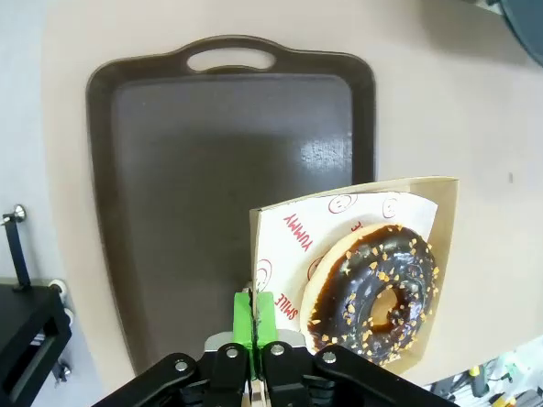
6 inches — is the surface at (217, 239) closer than that to the camera?
1) No 2) Yes
=> 1
Which has the larger distance to the camera, the surface at (432, 358) or the surface at (314, 137)?
1) the surface at (314, 137) 2) the surface at (432, 358)
=> 2
How far from the camera would you say the surface at (366, 118) is?
1) 3.2 inches 2) 12.8 inches 3) 6.4 inches 4) 25.6 inches
=> 2
Is the surface at (27, 211) less than 100 inches from the camera?
1) No 2) Yes
=> 2
Range to the surface at (276, 150)?
1) 13.3 inches 2) 19.8 inches
=> 1
What distance is there between the surface at (276, 150) and the surface at (314, 137)?
1) 0.8 inches 2) 1.7 inches 3) 3.5 inches 4) 7.4 inches
=> 2
Report the point-to-point distance between the surface at (27, 211) and the surface at (217, 239).
1) 42.9 inches 2) 81.9 inches
=> 1
